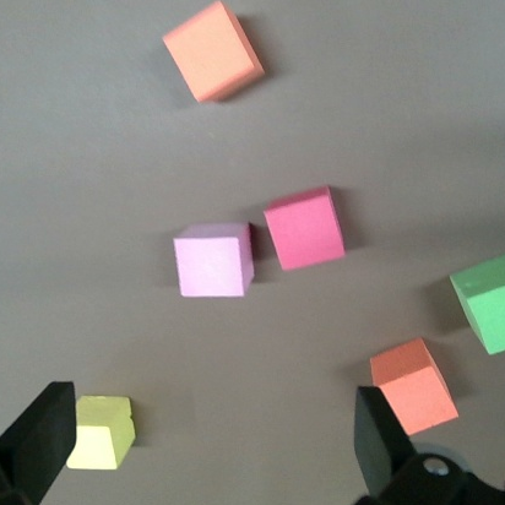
**Which way, right or left, must a person slide the orange block located at (405, 372) in this image to put it in line with the gripper?**
left

**Which of these two is farther away from the gripper's fingertips: the green block located at (500, 293) or the pink block located at (213, 256)?**
the green block

**Which direction in the image, down or up, should the green block located at (500, 293) be moved toward the orange block located at (405, 372)?**
down

